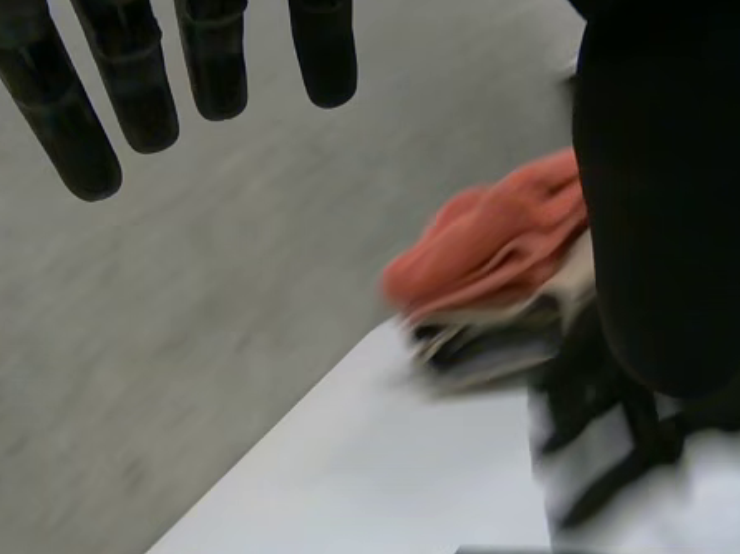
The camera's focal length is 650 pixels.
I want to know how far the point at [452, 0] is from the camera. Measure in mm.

1338mm

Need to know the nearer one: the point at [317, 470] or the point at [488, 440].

The point at [488, 440]

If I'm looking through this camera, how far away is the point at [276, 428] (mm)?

786mm

